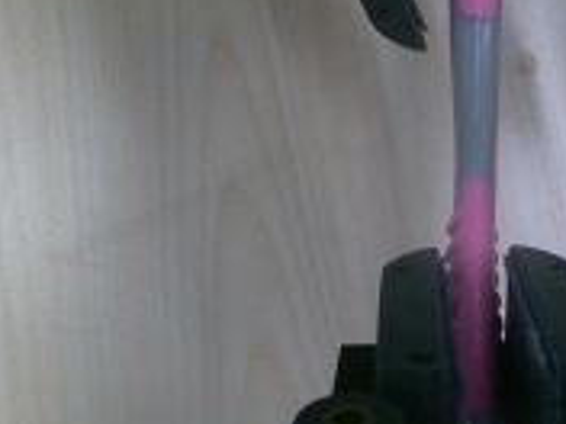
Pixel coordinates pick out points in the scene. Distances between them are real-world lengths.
<question>Can you estimate how far the spot at [258, 178] is from the spot at [20, 139]?</question>
<answer>2.6 inches</answer>
<question>Judging by depth only, is the spot at [500, 409] nearer to the viewer than the spot at [139, 371]?</question>
<answer>Yes</answer>
<question>Is the spot at [258, 178] in excess of 20 inches from the lens?</question>
<answer>No</answer>
<question>For this image, determine the depth of the spot at [20, 139].</question>
<answer>8.1 inches</answer>
